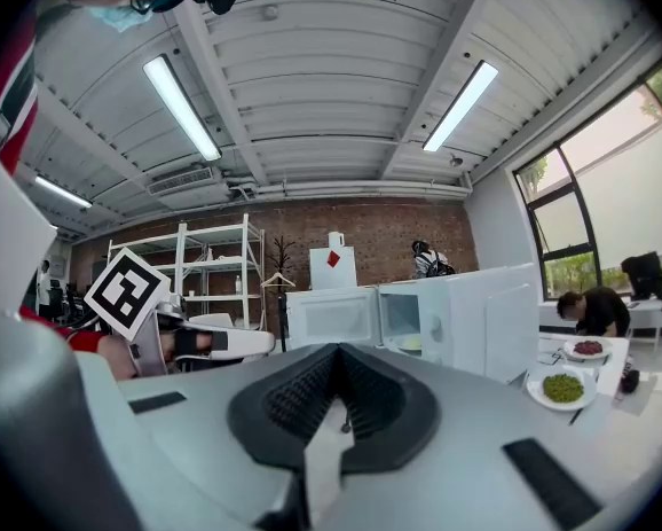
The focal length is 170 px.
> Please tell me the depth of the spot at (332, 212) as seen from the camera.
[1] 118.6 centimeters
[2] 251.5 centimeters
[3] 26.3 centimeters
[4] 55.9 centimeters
2
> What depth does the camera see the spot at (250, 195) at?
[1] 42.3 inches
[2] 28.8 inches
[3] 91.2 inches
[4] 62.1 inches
3
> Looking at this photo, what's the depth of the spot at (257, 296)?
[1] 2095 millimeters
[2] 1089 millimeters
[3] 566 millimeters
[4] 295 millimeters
1
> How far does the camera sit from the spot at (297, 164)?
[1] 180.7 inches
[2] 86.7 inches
2
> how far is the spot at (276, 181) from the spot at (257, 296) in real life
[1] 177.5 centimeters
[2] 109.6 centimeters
1
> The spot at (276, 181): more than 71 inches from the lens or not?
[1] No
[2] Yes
2
